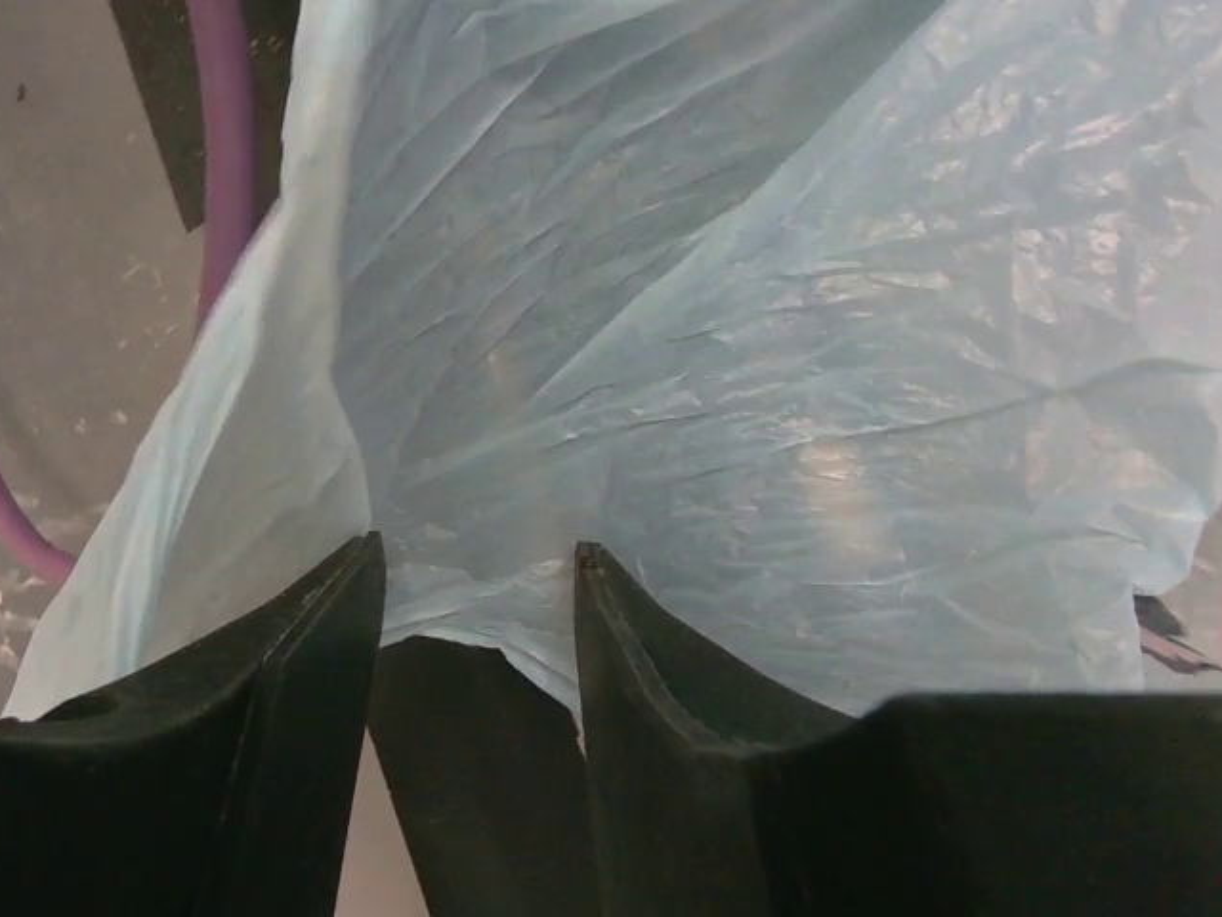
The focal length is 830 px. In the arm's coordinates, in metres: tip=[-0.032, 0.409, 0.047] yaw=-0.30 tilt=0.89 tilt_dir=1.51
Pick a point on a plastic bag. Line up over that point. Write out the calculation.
Plastic bag: pixel (820, 323)
Spot straight below the gripper: (505, 546)
Error right in the picture ≈ 0.060 m
Error up in the picture ≈ 0.044 m
Picture right, in the arm's axes = (cos(yaw), sin(yaw)) = (cos(-0.30), sin(-0.30)) = (0.955, -0.296)
Picture up, in the arm's axes = (-sin(yaw), cos(yaw)) = (0.296, 0.955)
Move = error right · picture right + error up · picture up = 0.060 · (0.955, -0.296) + 0.044 · (0.296, 0.955) = (0.070, 0.024) m
New position = tip + move = (-0.032, 0.409) + (0.070, 0.024) = (0.038, 0.433) m
Distance to move = √(0.070² + 0.024²) = 0.074 m
Lined up before the move (within 0.02 m)? 0.074 ≥ 0.02, so no
